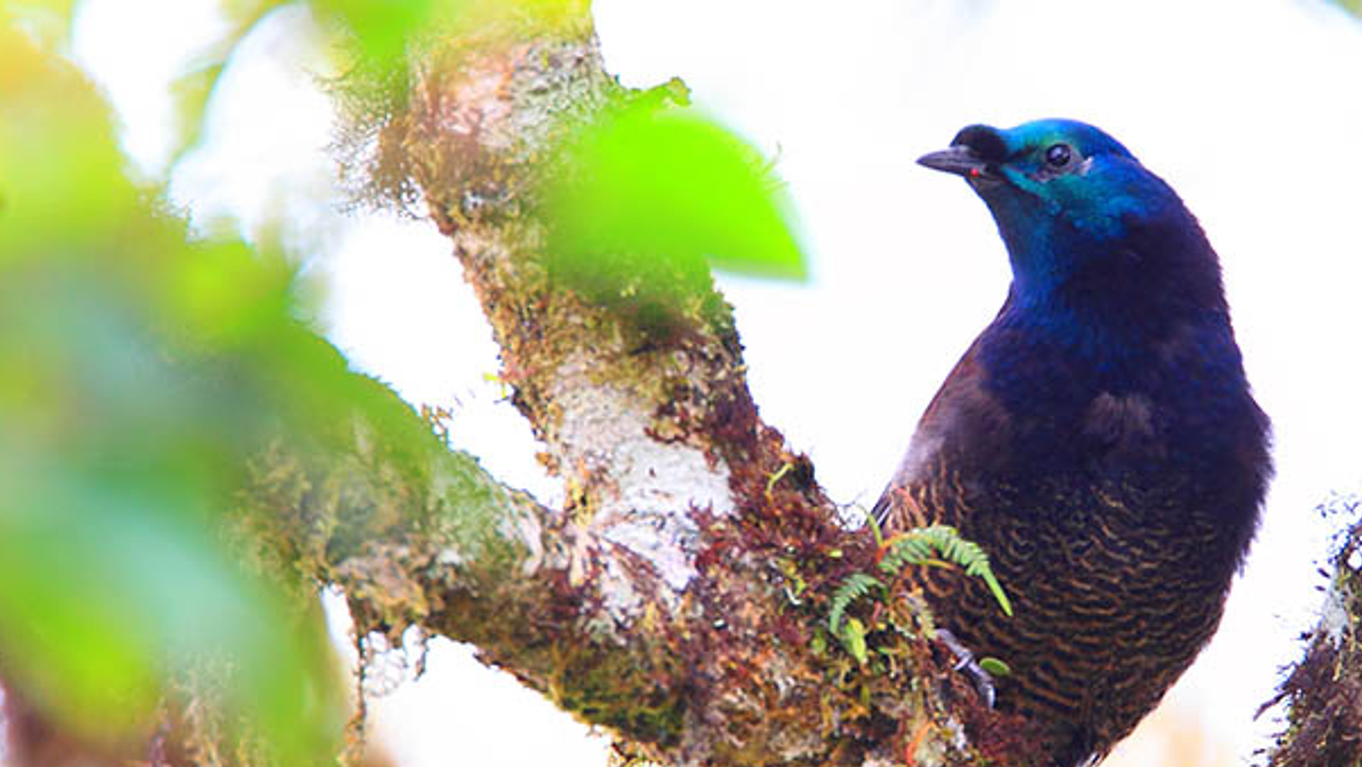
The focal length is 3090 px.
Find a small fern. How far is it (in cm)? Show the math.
Location: (894, 564)
Endpoints: (826, 614), (983, 550)
Apparent span = √((983 - 826)² + (614 - 550)²) = 170 px
Real span ≈ 5.4 cm
Depth = focal length × real span / apparent span = 3090 × 5.4 / 170 = 98.2 cm
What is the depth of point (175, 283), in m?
0.620
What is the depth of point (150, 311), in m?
0.615
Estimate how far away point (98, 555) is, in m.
0.589
